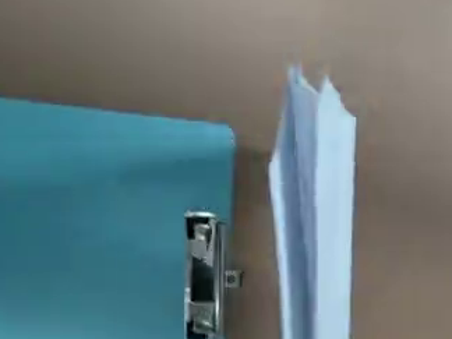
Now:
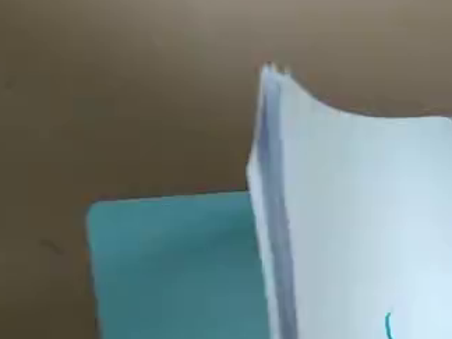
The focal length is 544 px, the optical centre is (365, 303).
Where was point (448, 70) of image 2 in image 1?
[57, 1]
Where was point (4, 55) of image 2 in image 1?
out of view
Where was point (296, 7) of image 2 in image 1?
out of view
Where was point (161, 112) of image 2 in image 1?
out of view
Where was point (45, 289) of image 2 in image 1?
out of view
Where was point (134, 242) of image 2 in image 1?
out of view
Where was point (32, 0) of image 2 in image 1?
out of view
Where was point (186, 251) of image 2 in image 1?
out of view
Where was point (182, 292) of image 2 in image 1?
out of view
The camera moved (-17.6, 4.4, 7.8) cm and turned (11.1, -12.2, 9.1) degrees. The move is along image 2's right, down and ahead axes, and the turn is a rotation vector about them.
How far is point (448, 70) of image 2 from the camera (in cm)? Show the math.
Match in image 1: (57, 1)
Lens distortion: small
Without the rotation = (57, 1) rotated by (-11.1, 12.2, -9.1) degrees = (182, 181)
Disparity in x = 182 - 448 = -266 px
Pixels from centre = 182 - 365 = -183 px
Depth = (focal length · move right - pixels from centre · move ahead) / disparity = (544 · (-17.6) - (-183) · 7.8) / (-266) = (-9574.4 - (-1427.4)) / (-266) = -8147 / (-266) = 30.6 cm
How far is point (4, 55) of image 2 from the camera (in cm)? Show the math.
Match in image 1: out of view, so can't triangulate
Estimated depth ≈ 27.3 cm
